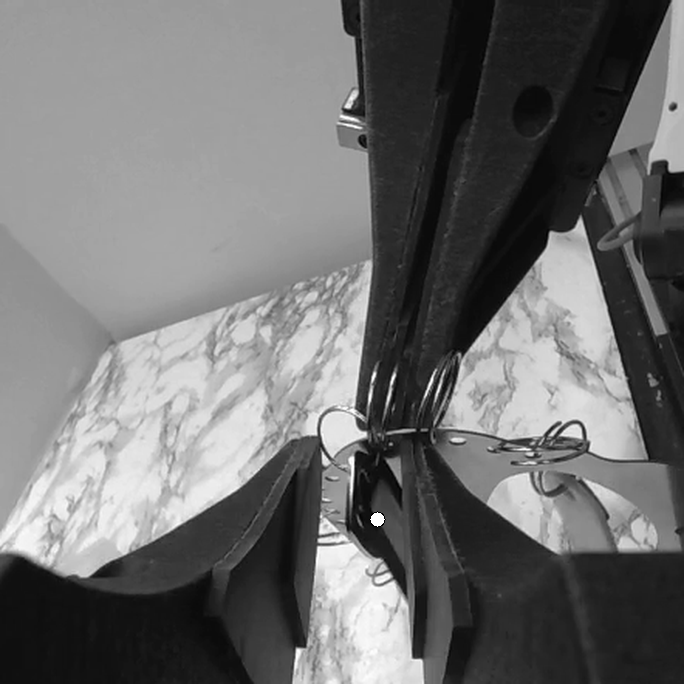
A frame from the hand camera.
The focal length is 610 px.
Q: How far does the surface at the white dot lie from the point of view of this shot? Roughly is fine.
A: Approx. 0.14 m.
